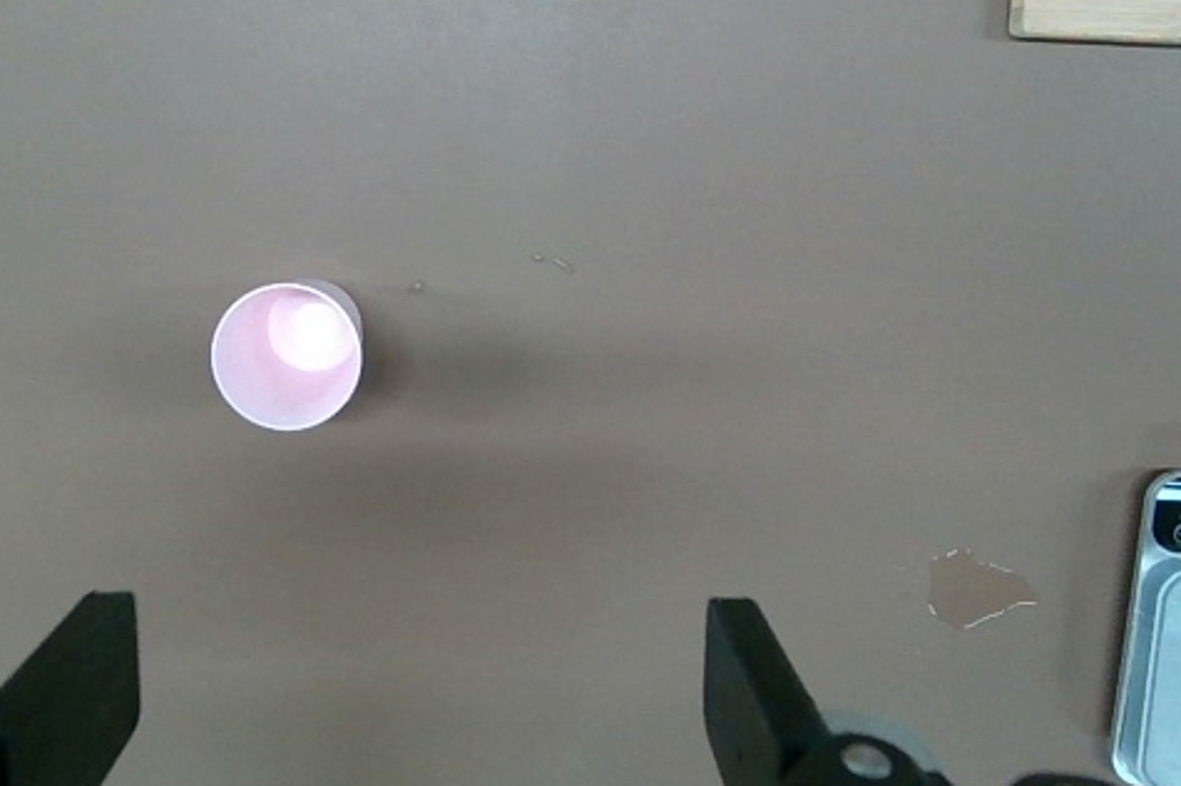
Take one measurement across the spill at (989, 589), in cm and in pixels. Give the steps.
Actual size ≈ 6.5 cm
Edges: (931, 589), (1033, 589)
Apparent size = 1033 − 931 = 102 px
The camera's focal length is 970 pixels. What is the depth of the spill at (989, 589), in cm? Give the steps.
Depth = focal length × actual size / apparent size = 970 × 6.5 / 102 = 61.8 cm
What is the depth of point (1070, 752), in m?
0.613
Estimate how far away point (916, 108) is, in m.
0.561
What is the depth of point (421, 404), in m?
0.580
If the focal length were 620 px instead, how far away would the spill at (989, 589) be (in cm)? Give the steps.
Depth = focal length × actual size / apparent size = 620 × 6.5 / 102 = 39.5 cm
